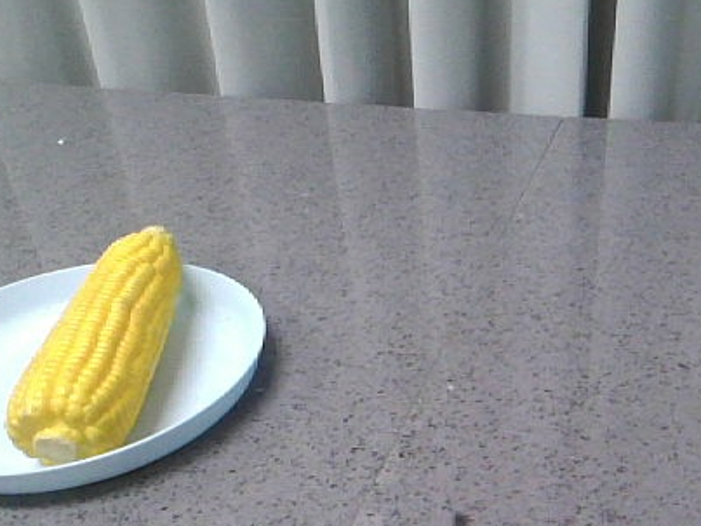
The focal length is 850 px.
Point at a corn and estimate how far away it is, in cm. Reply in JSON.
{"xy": [77, 399], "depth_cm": 36.0}
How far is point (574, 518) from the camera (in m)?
0.349
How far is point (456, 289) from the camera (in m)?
0.505
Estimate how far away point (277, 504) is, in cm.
36.2
